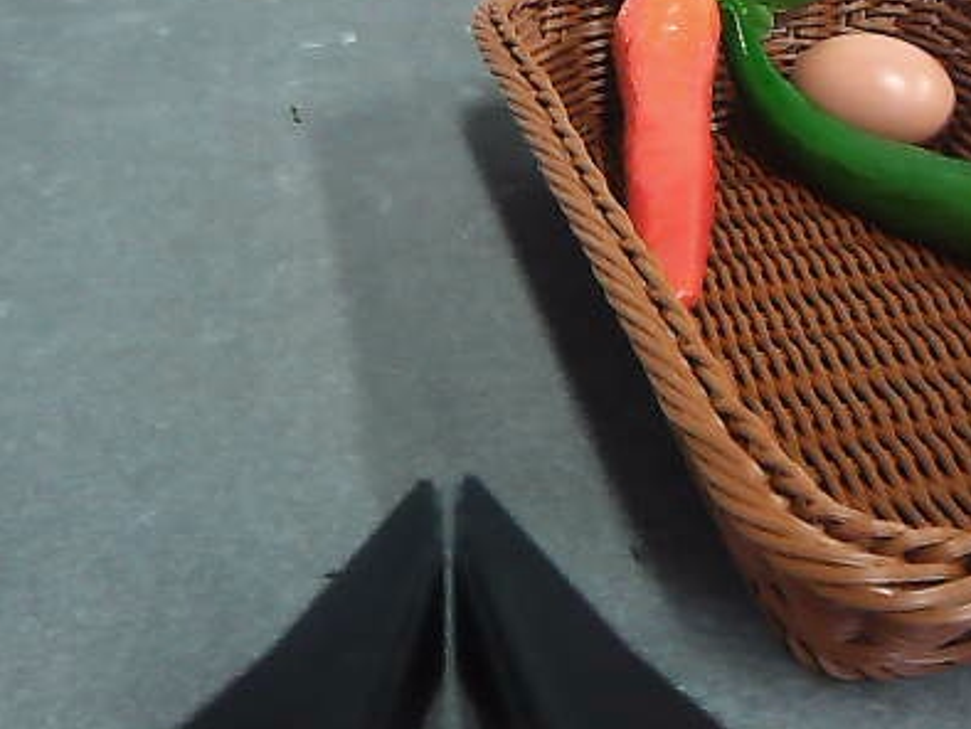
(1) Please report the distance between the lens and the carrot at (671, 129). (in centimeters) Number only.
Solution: 36.5
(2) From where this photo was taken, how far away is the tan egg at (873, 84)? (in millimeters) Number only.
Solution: 404
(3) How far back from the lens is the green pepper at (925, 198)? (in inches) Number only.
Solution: 14.2
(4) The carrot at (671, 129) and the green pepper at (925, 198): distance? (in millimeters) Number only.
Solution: 84
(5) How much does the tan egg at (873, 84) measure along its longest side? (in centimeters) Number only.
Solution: 5.7
